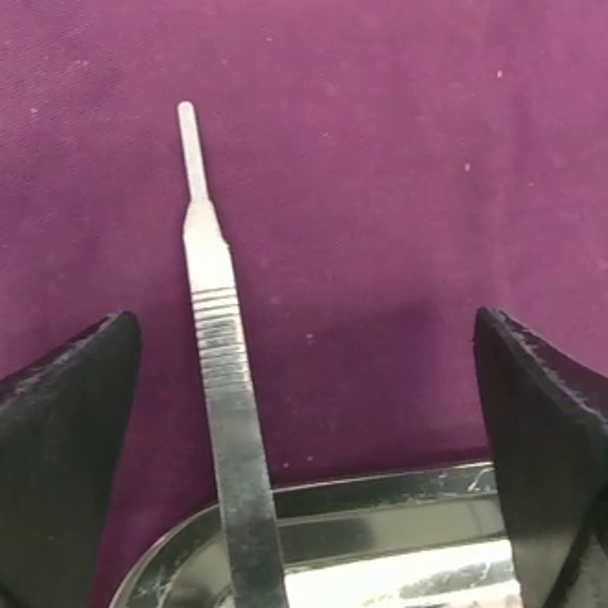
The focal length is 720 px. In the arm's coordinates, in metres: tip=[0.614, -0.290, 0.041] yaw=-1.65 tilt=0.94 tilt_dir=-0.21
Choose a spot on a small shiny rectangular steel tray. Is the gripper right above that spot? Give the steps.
Small shiny rectangular steel tray: pixel (398, 553)
Going straight down, the gripper lands at: (298, 315)
Gap right in the image: about 0.023 m
Gap up in the image: about -0.054 m
Image right, in the arm's axes = (cos(yaw), sin(yaw)) = (cos(-1.65), sin(-1.65)) = (-0.079, -0.997)
Image up, in the arm's axes = (-sin(yaw), cos(yaw)) = (0.997, -0.079)
Move = gap right * image right + gap up * image up = 0.023 * (-0.079, -0.997) + (-0.054) * (0.997, -0.079) = (-0.056, -0.019) m
Goal = tip + move = (0.614, -0.290) + (-0.056, -0.019) = (0.558, -0.309) m
Distance to move = sqrt((-0.056)^2 + (-0.019)^2) = 0.059 m
Lined up (within 0.02 m)? 0.059 >= 0.02, so no
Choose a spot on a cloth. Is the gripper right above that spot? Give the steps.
Cloth: pixel (599, 94)
Going straight down, the gripper lands at: (298, 315)
Gap right in the image: about 0.076 m
Gap up in the image: about 0.054 m
Image right, in the arm's axes = (cos(yaw), sin(yaw)) = (cos(-1.65), sin(-1.65)) = (-0.079, -0.997)
Image up, in the arm's axes = (-sin(yaw), cos(yaw)) = (0.997, -0.079)
Move = gap right * image right + gap up * image up = 0.076 * (-0.079, -0.997) + 0.054 * (0.997, -0.079) = (0.048, -0.080) m
Goal = tip + move = (0.614, -0.290) + (0.048, -0.080) = (0.662, -0.370) m
Distance to move = sqrt(0.048^2 + (-0.080)^2) = 0.093 m
Lined up (within 0.02 m)? 0.093 >= 0.02, so no
